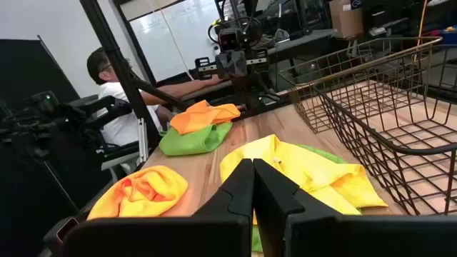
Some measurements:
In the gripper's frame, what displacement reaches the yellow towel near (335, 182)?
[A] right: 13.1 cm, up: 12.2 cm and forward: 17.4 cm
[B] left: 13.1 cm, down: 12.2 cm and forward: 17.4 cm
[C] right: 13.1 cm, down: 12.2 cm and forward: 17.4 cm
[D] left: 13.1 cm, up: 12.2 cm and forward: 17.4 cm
C
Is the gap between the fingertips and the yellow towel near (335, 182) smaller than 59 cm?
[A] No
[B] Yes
B
